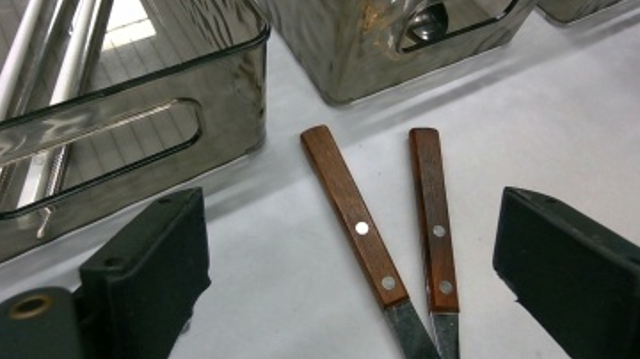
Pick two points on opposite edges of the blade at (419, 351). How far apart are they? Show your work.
Real size ≈ 1.2 cm
Opposite edges: (407, 358), (433, 345)
Size in pixels = √((433 − 407)² + (358 − 345)²) = 29 px
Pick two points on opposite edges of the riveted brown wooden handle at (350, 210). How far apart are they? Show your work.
Real size ≈ 9.5 cm
Opposite edges: (311, 128), (395, 302)
Size in pixels = √((395 − 311)² + (302 − 128)²) = 193 px
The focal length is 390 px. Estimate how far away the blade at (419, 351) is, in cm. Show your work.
Depth = focal length × real size / size in pixels = 390 × 1.2 / 29 = 16.1 cm
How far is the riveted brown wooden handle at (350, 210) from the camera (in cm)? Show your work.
Depth = focal length × real size / size in pixels = 390 × 9.5 / 193 = 19.2 cm
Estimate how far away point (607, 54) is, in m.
0.272
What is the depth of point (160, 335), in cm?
7.3
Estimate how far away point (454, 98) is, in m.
0.235
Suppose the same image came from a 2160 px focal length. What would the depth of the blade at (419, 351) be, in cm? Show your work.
Depth = focal length × real size / size in pixels = 2160 × 1.2 / 29 = 89.4 cm
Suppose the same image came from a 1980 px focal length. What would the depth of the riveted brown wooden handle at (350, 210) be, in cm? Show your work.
Depth = focal length × real size / size in pixels = 1980 × 9.5 / 193 = 97.5 cm
